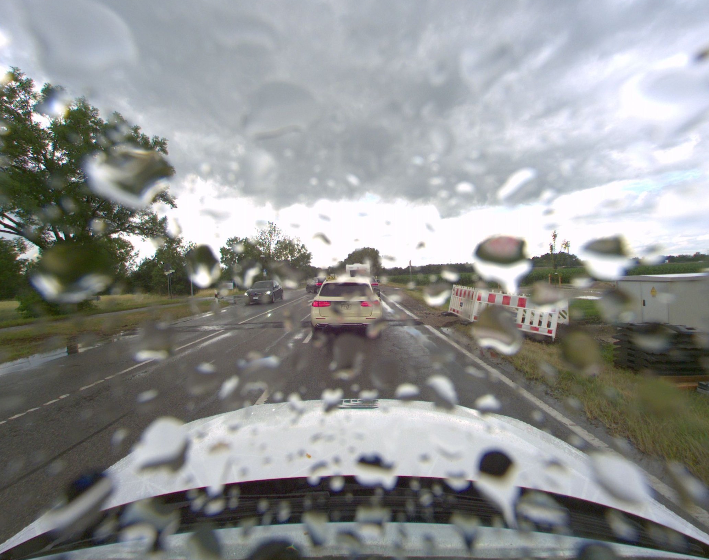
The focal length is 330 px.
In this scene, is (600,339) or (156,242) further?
(156,242)

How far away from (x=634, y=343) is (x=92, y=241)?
2441 cm

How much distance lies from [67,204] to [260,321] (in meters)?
13.5

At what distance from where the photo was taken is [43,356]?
25.5 ft

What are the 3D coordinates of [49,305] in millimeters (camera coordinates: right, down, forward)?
(-16385, 1339, 17468)

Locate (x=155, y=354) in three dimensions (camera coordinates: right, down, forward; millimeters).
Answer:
(-4184, 1541, 6885)

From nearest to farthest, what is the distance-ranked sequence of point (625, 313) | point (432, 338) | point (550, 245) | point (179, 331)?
point (432, 338) → point (179, 331) → point (625, 313) → point (550, 245)

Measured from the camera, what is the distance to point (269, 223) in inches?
2294

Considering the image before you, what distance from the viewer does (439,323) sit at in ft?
34.3

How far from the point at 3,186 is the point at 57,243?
511cm

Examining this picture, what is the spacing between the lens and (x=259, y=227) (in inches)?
2356

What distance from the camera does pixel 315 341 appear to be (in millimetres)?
7727

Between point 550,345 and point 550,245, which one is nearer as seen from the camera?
point 550,345

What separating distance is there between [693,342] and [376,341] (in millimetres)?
5550

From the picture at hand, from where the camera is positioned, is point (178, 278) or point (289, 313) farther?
point (178, 278)

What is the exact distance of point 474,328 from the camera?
8.99 metres

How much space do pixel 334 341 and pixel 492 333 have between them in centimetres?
377

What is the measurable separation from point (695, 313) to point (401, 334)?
849 cm

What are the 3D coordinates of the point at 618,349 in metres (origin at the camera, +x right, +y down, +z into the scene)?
(4.85, 1.26, 6.30)

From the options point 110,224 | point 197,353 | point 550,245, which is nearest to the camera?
point 197,353

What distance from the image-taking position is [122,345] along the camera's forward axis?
8.28 meters

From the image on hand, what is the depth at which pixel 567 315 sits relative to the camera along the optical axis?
14.1 m

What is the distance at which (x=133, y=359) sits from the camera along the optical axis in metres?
6.60
